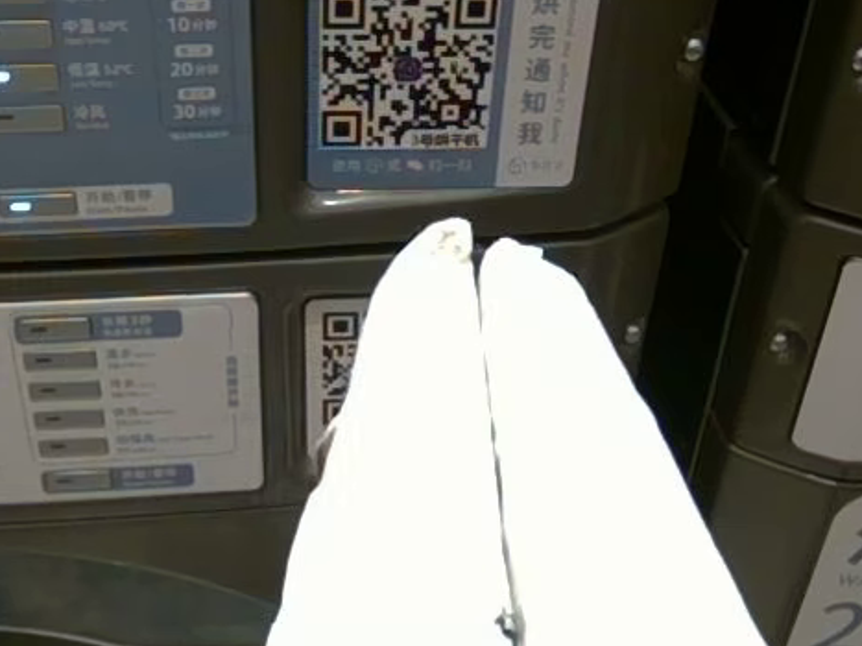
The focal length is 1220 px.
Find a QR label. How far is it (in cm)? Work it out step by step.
Location: (408, 45)
Opposite edges: (320, 67), (495, 67)
Size in the image = 495 - 320 = 175 px
Physical size ≈ 6.1 cm
Distance = focal length · physical size / size in the image = 1220 · 6.1 / 175 = 42.5 cm
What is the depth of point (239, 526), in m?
0.536
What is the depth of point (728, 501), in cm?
58.7
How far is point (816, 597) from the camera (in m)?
0.602
